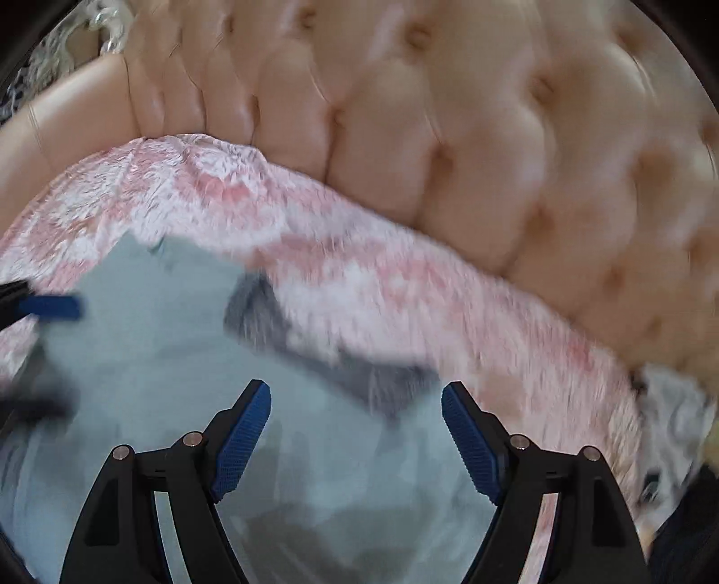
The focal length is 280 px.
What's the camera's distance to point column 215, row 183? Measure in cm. ~24.9 cm
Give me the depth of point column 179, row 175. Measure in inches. ~9.6 in
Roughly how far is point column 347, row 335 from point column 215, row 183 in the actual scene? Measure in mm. ~220 mm
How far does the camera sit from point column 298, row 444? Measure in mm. ~130 mm
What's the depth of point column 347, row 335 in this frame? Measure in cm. ~18.8 cm
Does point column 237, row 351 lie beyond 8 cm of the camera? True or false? true
